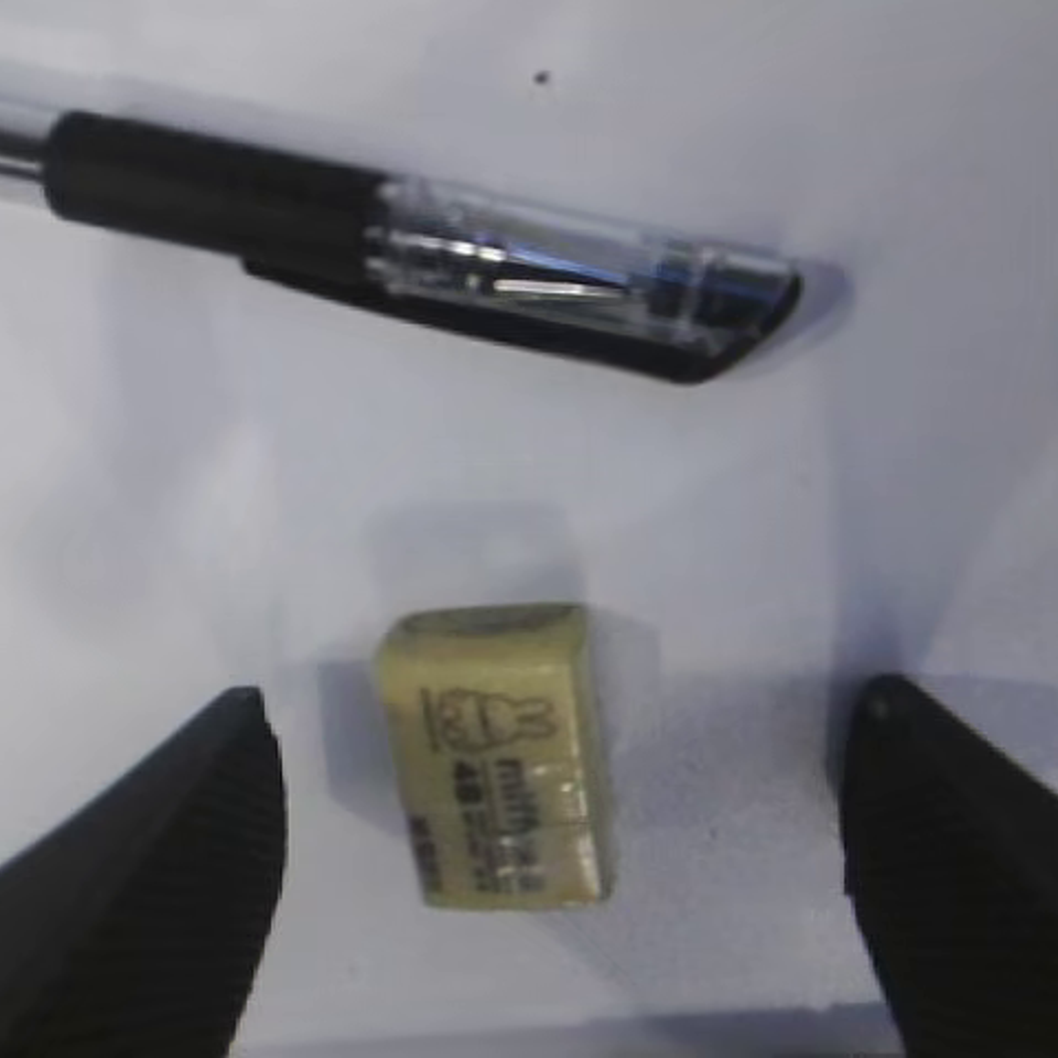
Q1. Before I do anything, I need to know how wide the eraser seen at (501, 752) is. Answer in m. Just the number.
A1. 0.022

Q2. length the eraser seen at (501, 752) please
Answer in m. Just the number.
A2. 0.033

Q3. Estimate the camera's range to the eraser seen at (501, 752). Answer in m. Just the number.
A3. 0.112

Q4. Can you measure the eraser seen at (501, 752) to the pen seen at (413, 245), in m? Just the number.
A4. 0.052

